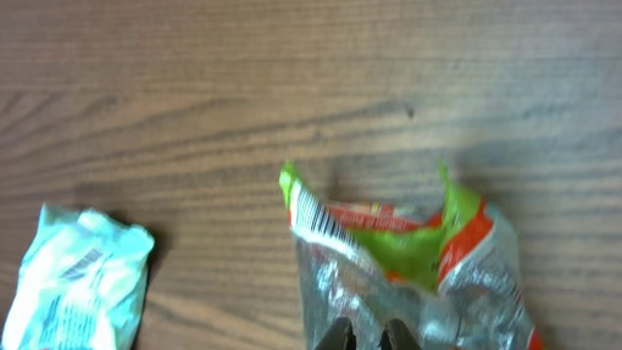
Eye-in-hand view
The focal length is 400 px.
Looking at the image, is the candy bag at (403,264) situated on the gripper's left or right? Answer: right
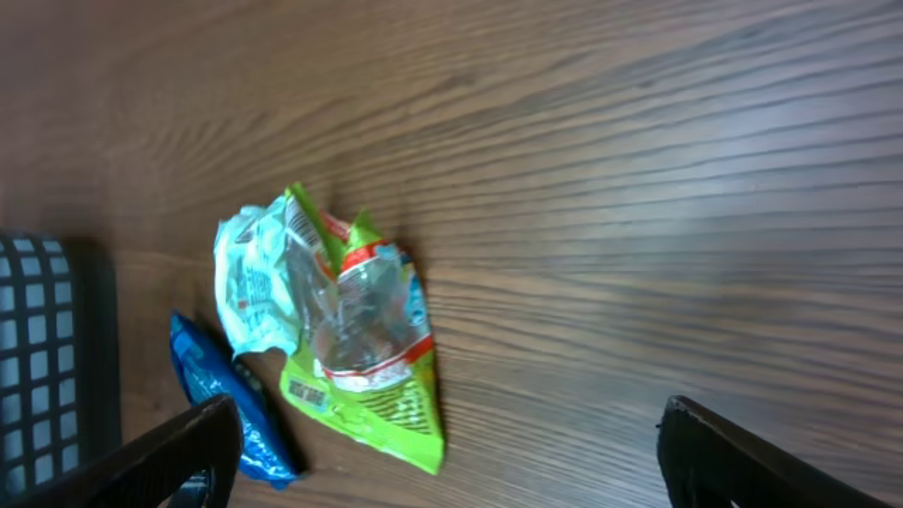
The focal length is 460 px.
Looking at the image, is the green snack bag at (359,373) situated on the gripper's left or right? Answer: left
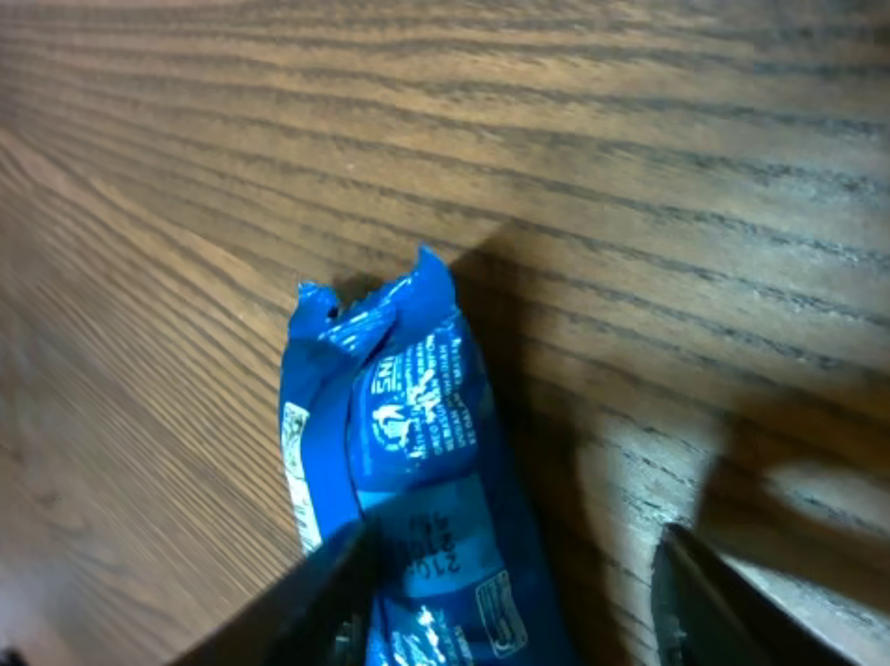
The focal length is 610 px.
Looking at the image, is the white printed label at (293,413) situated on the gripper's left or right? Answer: left
